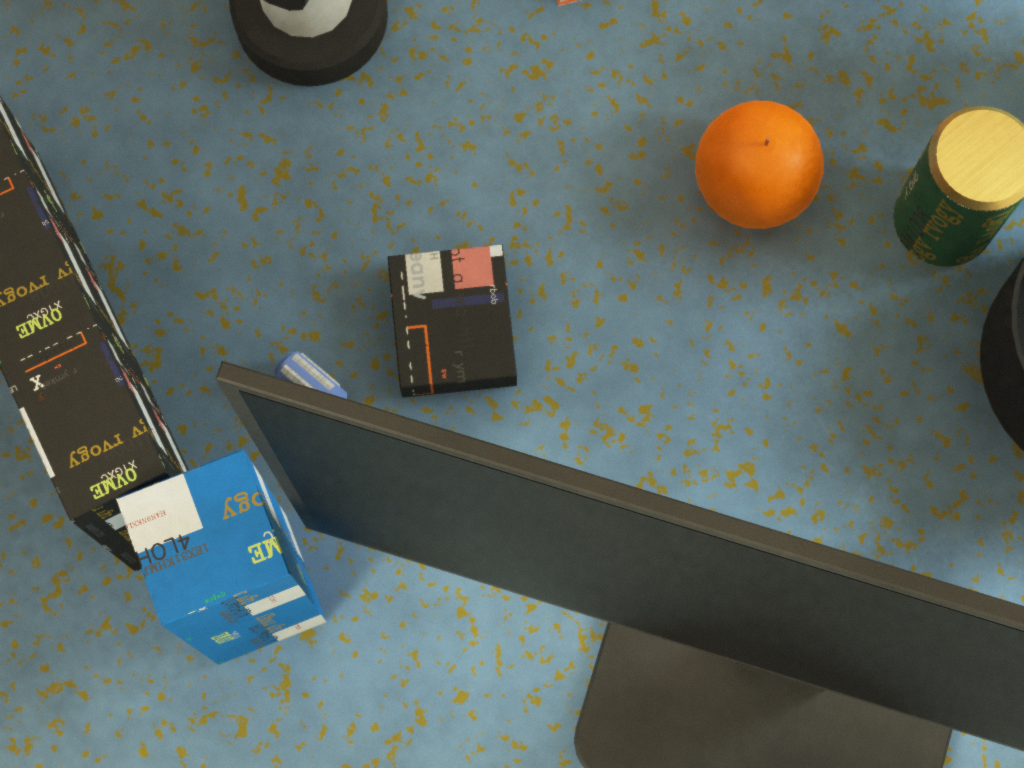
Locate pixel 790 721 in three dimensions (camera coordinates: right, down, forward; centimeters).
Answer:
(17.0, 20.6, 122.0)

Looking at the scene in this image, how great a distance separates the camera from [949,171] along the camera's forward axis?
1.19 metres

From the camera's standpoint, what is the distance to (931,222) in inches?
48.56

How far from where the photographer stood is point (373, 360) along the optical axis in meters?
1.28

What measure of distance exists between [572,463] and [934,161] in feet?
0.96

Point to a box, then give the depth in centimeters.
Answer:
(452, 321), 126.3 centimeters

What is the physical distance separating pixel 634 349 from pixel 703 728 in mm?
245

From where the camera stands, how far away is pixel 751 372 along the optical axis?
1282mm

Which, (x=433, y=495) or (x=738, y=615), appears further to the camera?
(x=738, y=615)

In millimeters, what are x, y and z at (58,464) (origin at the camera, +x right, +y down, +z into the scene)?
(-243, 43, 1073)

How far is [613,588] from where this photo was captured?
1010 millimetres

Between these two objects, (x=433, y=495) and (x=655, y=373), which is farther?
(x=655, y=373)

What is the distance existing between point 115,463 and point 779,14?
0.56m

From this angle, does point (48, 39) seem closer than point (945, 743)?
No

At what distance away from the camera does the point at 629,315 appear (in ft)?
4.24

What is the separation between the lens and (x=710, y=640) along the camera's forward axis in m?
1.08

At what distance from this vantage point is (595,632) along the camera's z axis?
1.24 metres

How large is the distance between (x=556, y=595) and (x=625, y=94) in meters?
0.39
